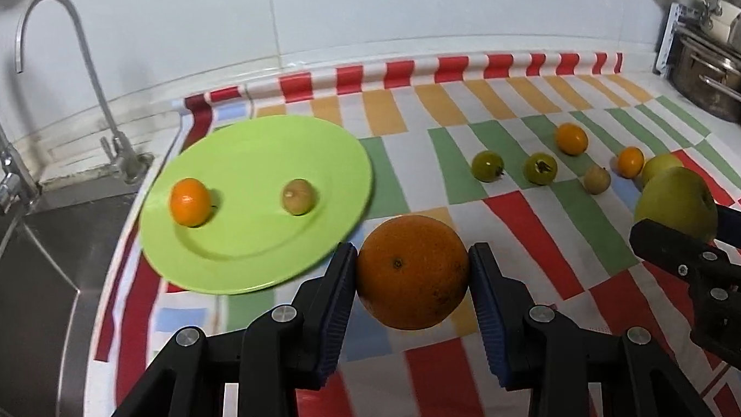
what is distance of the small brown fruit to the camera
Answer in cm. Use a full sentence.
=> The depth of the small brown fruit is 24.6 centimetres.
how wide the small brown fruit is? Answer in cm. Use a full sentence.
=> To grasp the small brown fruit, the gripper must open about 2.8 centimetres.
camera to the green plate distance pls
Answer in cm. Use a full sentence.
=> The z-distance from the camera to the green plate is 24.4 centimetres.
